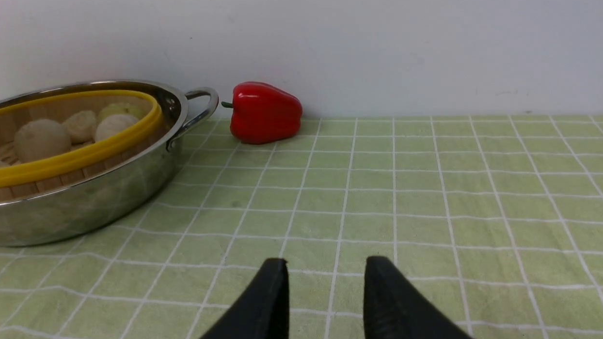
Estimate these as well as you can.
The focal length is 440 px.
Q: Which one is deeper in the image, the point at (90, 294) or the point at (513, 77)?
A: The point at (513, 77).
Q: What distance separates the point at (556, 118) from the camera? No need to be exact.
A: 533 mm.
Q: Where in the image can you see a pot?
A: (87, 206)
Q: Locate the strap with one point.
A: Can't see any strap.
